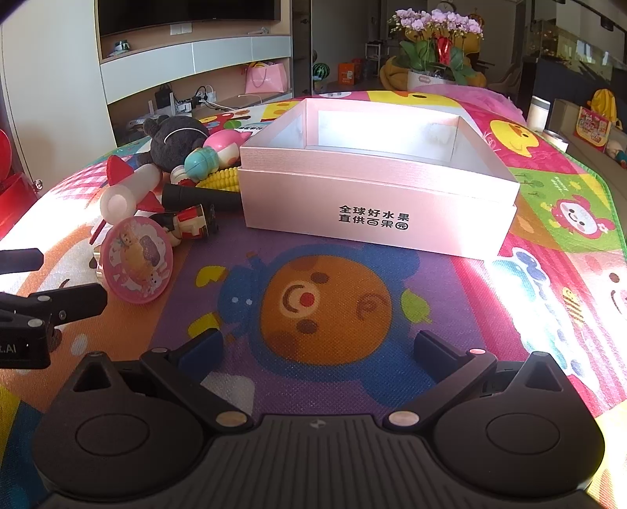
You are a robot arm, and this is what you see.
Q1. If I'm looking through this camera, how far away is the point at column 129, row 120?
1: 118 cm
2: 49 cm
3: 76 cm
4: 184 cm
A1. 1

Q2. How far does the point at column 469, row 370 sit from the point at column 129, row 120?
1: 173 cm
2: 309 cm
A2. 1

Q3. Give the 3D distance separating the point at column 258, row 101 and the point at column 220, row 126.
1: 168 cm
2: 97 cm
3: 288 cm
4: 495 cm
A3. 1

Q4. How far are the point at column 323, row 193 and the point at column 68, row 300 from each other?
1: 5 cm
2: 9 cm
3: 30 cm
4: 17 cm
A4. 4

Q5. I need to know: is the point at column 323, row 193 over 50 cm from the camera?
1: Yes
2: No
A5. 2

